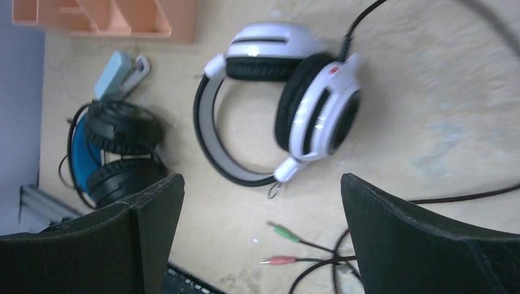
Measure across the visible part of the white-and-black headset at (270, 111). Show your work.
Physical span ≈ 18.8 cm
Edges: (233, 181), (312, 34)
Span in the image = √((312 − 233)² + (181 − 34)²) = 167 px
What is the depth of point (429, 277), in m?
0.071
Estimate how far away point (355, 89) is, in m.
0.230
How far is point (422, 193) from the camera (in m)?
0.268
